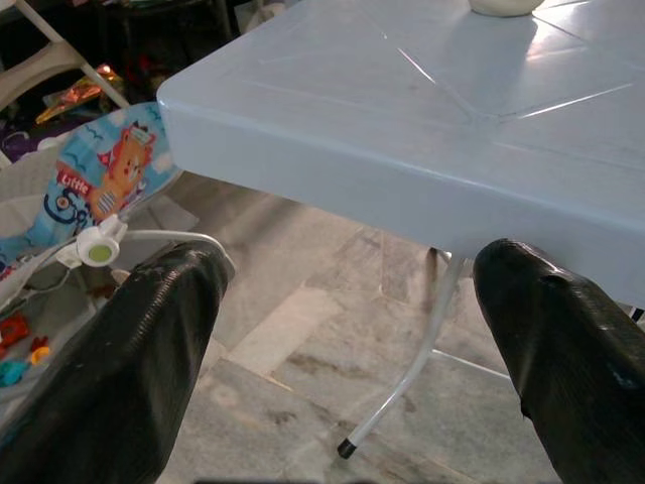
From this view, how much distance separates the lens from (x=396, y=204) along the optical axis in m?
0.181

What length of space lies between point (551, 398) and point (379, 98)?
172mm

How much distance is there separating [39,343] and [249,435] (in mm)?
511

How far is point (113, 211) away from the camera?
87.9 cm

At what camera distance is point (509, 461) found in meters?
0.753

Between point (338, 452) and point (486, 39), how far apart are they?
2.379ft

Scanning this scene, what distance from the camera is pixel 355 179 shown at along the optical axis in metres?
0.184

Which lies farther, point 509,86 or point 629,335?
point 509,86

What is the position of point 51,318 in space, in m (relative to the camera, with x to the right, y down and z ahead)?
(-0.630, 0.173, 0.933)

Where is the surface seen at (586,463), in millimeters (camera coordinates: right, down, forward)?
(41, 35, 65)

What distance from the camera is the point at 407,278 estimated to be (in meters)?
1.026

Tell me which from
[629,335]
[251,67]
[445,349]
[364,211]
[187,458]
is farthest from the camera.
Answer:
[445,349]

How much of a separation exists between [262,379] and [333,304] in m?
0.237

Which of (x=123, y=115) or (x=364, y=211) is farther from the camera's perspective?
(x=123, y=115)

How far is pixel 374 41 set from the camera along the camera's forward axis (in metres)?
0.264

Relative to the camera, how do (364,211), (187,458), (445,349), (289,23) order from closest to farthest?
(364,211) < (289,23) < (187,458) < (445,349)

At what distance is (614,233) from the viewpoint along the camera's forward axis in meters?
0.145

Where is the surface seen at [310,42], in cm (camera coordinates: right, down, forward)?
(-1.0, -13.0, 26.5)

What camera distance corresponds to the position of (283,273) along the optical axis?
1040mm

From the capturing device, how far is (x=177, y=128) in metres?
0.216

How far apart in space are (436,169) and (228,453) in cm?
76.9

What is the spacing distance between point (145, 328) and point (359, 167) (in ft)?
0.434

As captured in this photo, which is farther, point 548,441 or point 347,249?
point 347,249
